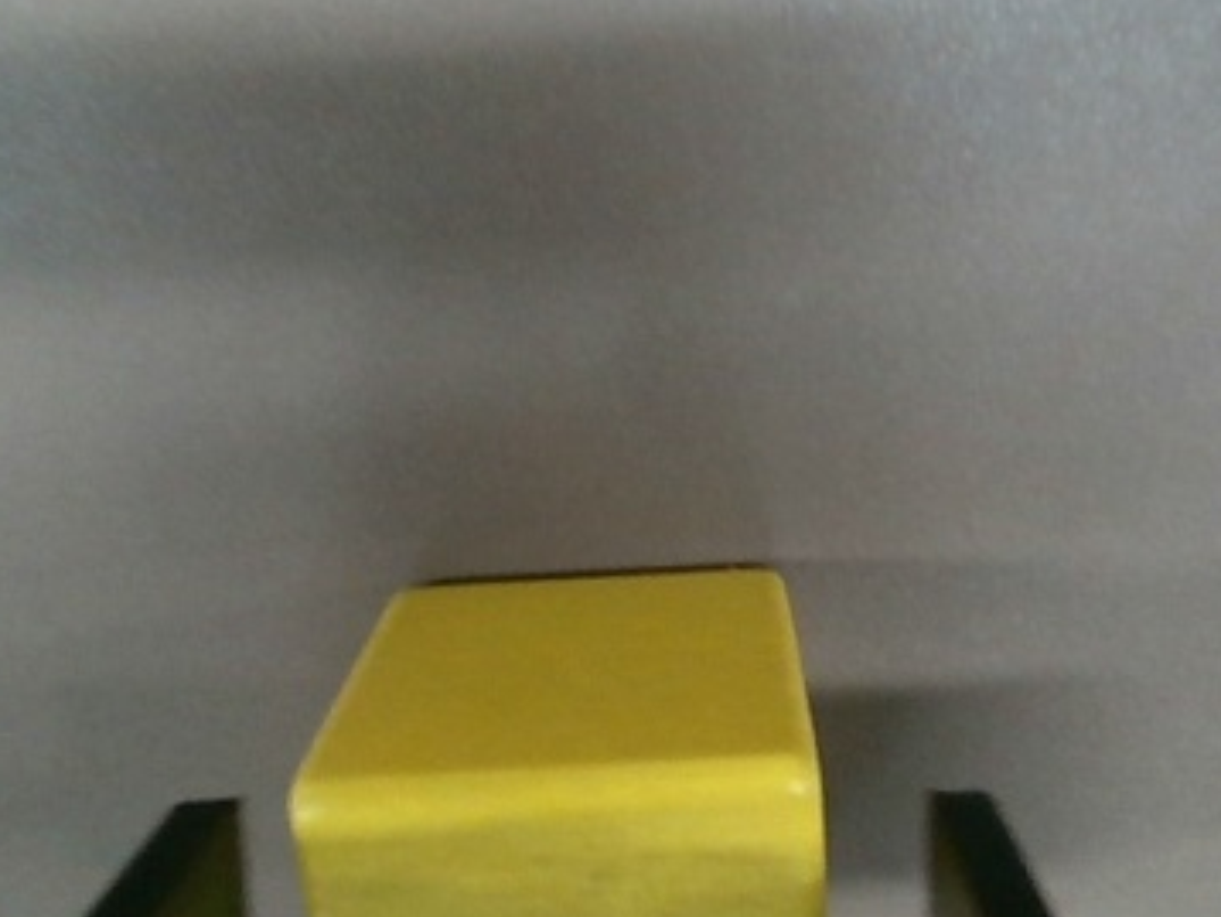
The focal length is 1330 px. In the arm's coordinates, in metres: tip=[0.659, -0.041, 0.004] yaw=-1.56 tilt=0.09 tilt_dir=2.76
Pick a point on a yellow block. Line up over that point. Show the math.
Yellow block: at (567, 898)
Spot straight below the gripper: (586, 833)
Error right in the picture ≈ 0.001 m
Error up in the picture ≈ 0.017 m (as if seen from straight overhead; perspective puts the point's pixel below the landing spot)
Picture right, in the arm's axes = (cos(yaw), sin(yaw)) = (cos(-1.56), sin(-1.56)) = (0.011, -1.000)
Picture up, in the arm's axes = (-sin(yaw), cos(yaw)) = (1.000, 0.011)
Move = error right × picture right + error up × picture up = 0.001 × (0.011, -1.000) + 0.017 × (1.000, 0.011) = (0.017, -0.001) m
Goal = tip + move = (0.659, -0.041) + (0.017, -0.001) = (0.676, -0.042) m
Distance to move = √(0.017² + (-0.001)²) = 0.017 m
Lined up before moving (within 0.02 m)? 0.017 < 0.02, so yes
